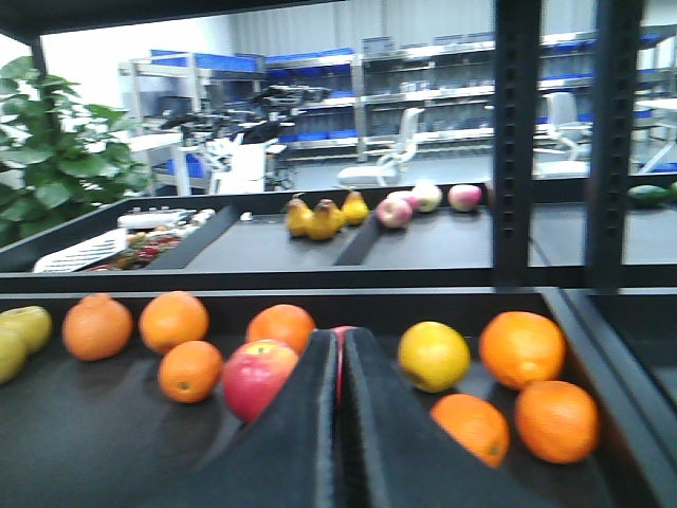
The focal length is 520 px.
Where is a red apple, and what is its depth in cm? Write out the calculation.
Pixel: (257, 369)
Opposite edges: (228, 407), (280, 341)
Size in pixels = sqrt((280 - 228)^2 + (407 - 341)^2) = 84 px
Actual size ≈ 9.1 cm
Depth = focal length * actual size / size in pixels = 520 * 9.1 / 84 = 56.3 cm
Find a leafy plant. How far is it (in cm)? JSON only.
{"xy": [76, 168], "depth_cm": 223.3}
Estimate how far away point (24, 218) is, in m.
2.303
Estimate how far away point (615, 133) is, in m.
0.683
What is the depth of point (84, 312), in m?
0.775
